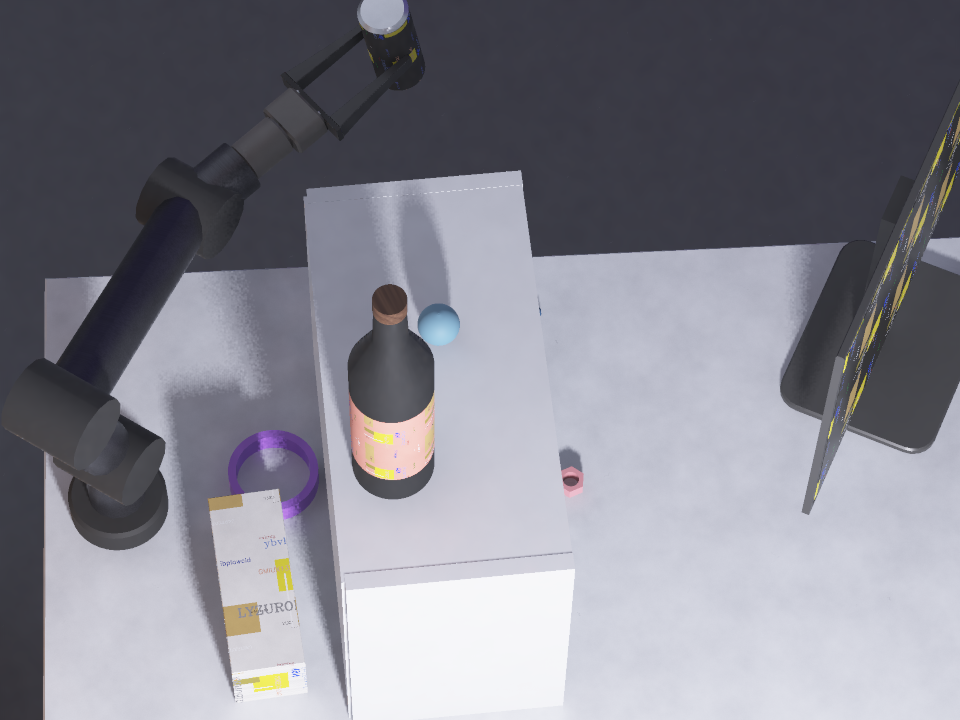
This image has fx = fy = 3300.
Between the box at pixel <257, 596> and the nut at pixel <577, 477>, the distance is 0.37 metres.
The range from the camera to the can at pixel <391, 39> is 3.35 metres.
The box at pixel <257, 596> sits 3.23 metres from the camera.
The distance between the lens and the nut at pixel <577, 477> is 3.37 metres.
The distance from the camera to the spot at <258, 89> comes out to 4.46 metres.
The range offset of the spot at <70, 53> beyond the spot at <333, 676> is 1.21 metres.
